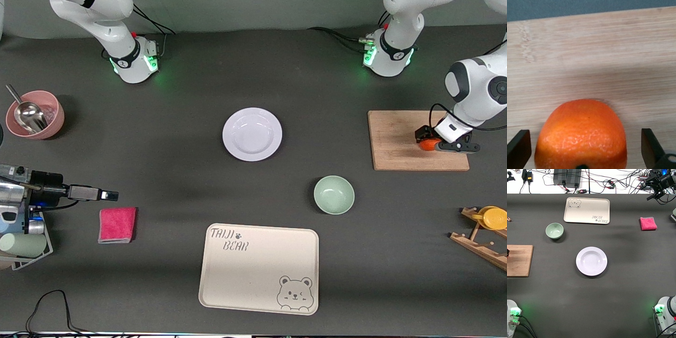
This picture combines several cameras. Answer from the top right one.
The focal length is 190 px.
- TCP delta to the orange near column 581, row 138: 0.000 meters left, 0.022 meters up, 0.043 meters back.
